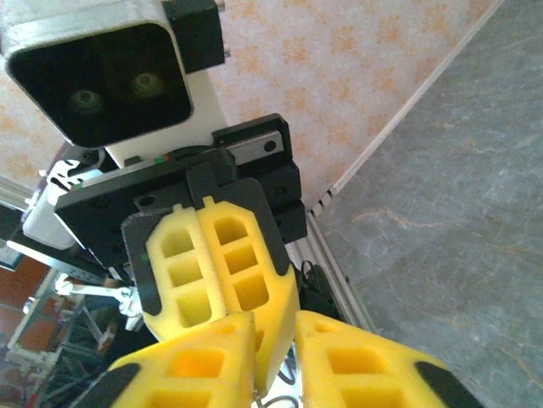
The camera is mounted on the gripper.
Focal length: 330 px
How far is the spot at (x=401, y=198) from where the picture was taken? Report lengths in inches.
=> 20.7 in.
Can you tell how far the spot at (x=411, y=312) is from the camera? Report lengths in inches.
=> 16.5 in.
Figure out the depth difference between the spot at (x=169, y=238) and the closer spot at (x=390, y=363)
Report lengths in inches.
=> 2.1 in.
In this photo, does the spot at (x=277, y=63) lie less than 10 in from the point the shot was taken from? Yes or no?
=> No.
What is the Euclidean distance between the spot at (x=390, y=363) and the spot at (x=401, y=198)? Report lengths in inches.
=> 19.7 in.
